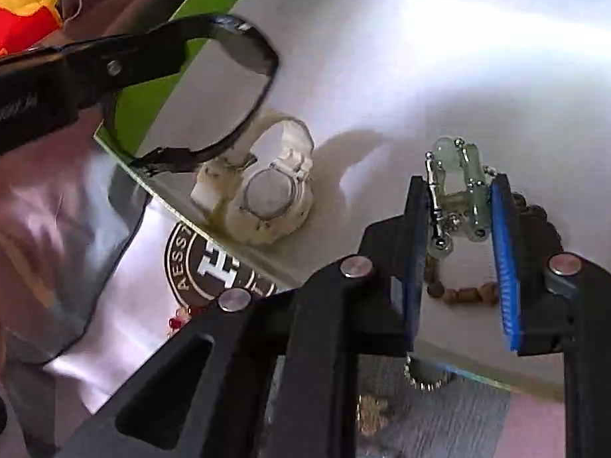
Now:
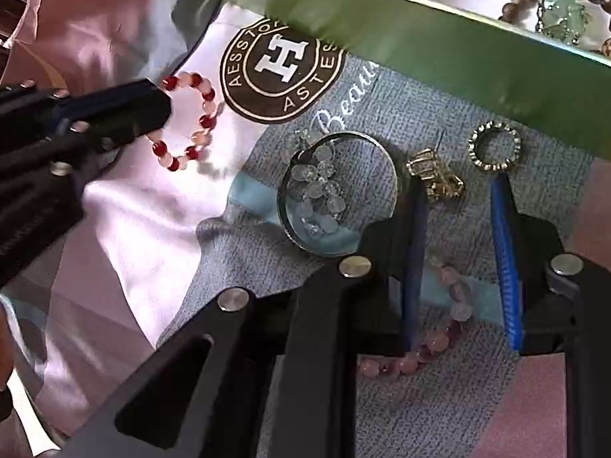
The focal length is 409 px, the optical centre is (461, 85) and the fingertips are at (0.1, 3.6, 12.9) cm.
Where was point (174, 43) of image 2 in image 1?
[116, 223]
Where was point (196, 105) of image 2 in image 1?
[149, 299]
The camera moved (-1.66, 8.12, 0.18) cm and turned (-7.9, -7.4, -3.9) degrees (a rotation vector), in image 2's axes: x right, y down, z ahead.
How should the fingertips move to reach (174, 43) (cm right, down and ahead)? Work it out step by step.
Match in image 1: (116, 223)
Lens distortion: too large to triangulate
Estimated depth ≈ 23.3 cm
Right of the camera ≈ -20.1 cm
Down from the camera ≈ -3.0 cm
From the fingertips = (right, down, depth) - fingertips = (-20.1, -3.0, 23.3) - (0.1, 3.6, 12.9) = (-20.2, -6.6, 10.4) cm
Between the fingers? no
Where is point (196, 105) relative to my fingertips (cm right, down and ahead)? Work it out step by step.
Match in image 1: (149, 299)
Lens distortion: too large to triangulate
Estimated depth ≈ 21.1 cm
Right of the camera ≈ -16.2 cm
Down from the camera ≈ 1.2 cm
From the fingertips = (right, down, depth) - fingertips = (-16.2, 1.2, 21.1) - (0.1, 3.6, 12.9) = (-16.3, -2.4, 8.2) cm
Between the fingers? no
